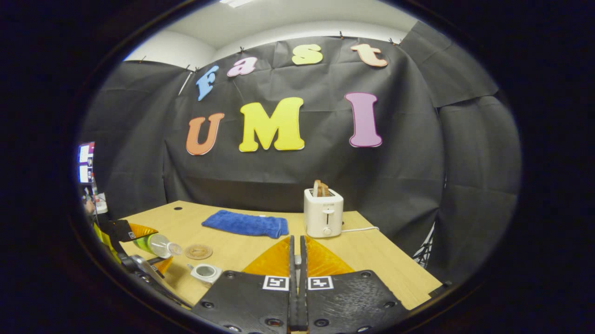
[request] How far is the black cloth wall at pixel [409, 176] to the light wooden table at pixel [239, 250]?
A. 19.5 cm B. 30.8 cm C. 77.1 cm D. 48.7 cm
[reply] C
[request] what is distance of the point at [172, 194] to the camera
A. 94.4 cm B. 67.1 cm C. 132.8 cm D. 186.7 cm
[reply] A
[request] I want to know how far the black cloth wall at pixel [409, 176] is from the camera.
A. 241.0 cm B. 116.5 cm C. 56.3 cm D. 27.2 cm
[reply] C
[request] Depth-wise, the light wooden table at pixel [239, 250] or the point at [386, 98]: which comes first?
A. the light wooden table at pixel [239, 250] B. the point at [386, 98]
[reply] A
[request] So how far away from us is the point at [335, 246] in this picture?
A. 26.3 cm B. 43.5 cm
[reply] B
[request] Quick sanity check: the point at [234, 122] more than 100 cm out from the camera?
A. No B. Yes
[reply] A
